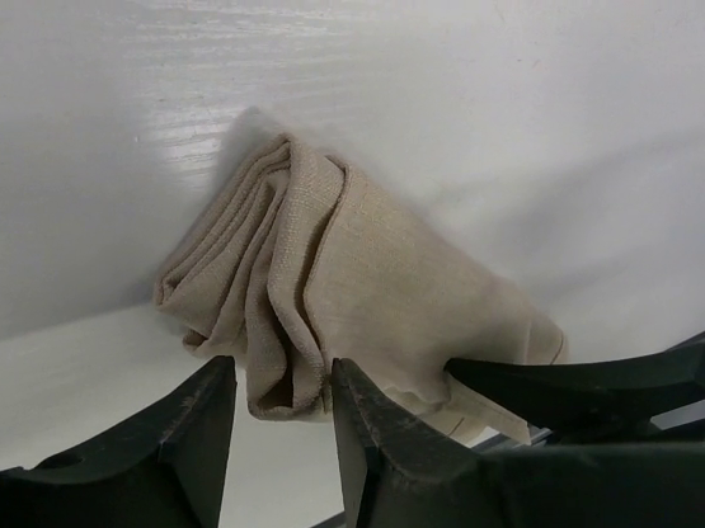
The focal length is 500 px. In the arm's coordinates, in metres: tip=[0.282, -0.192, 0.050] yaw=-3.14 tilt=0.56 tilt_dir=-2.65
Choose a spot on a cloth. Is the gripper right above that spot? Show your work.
Cloth: at (305, 269)
Going straight down, the gripper lands at: (262, 339)
Gap right in the picture ≈ 0.020 m
Gap up in the picture ≈ 0.017 m
Picture right, in the arm's axes = (cos(yaw), sin(yaw)) = (cos(-3.14), sin(-3.14)) = (-1.000, -0.002)
Picture up, in the arm's axes = (-sin(yaw), cos(yaw)) = (0.002, -1.000)
Move = gap right × picture right + gap up × picture up = 0.020 × (-1.000, -0.002) + 0.017 × (0.002, -1.000) = (-0.020, -0.017) m
Target = tip + move = (0.282, -0.192) + (-0.020, -0.017) = (0.262, -0.209) m
Length of the move = √((-0.020)² + (-0.017)²) = 0.026 m
Lined up (within 0.02 m)? 0.026 ≥ 0.02, so no
